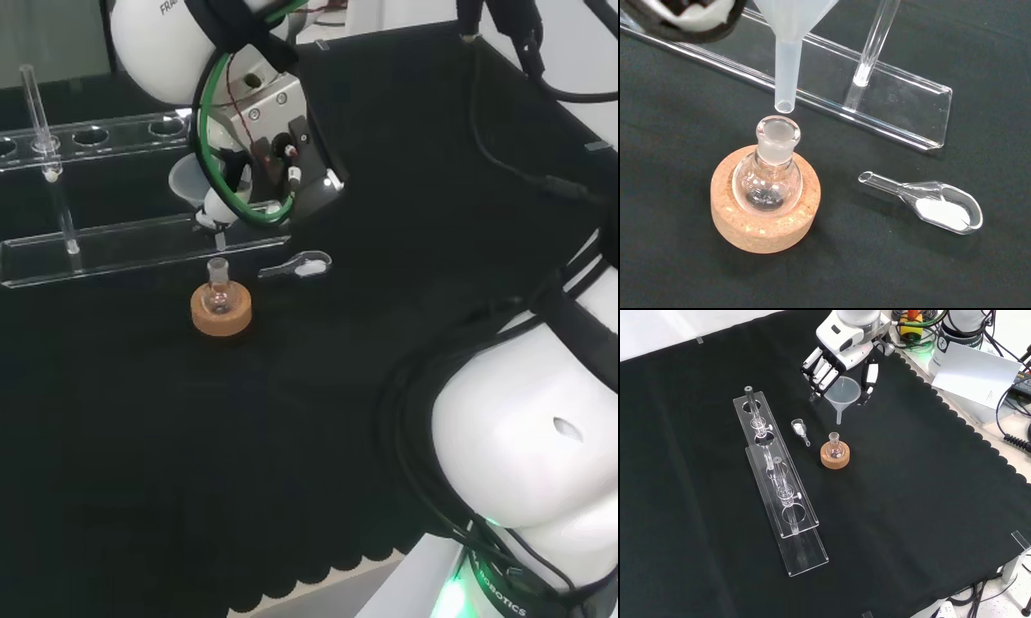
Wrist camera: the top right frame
Operator: How wide is the small round-bottom flask seen at (773, 172), so I know how far to open the claw, in mm? Tell me briefly.
Robot: My estimate is 43 mm.
